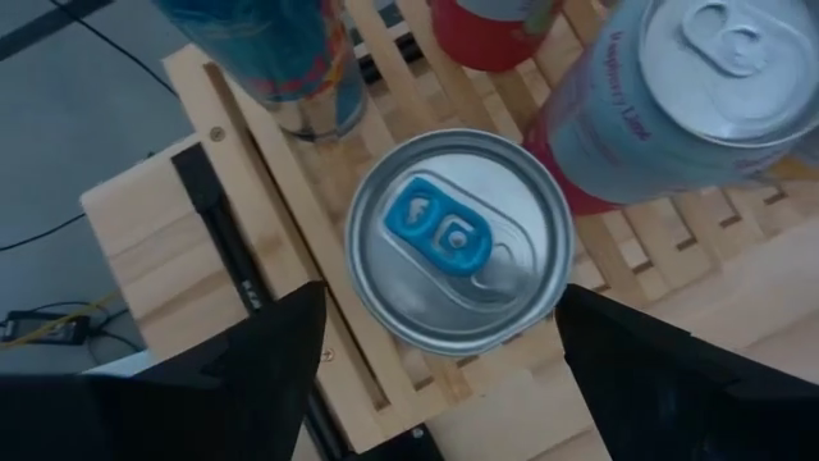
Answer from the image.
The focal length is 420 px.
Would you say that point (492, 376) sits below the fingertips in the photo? yes
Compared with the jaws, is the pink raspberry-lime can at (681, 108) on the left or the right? right
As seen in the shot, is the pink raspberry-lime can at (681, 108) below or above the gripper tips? above
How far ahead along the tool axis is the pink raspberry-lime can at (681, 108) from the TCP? roughly 2.1 centimeters
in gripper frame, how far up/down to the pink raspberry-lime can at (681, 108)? 4.9 centimeters up
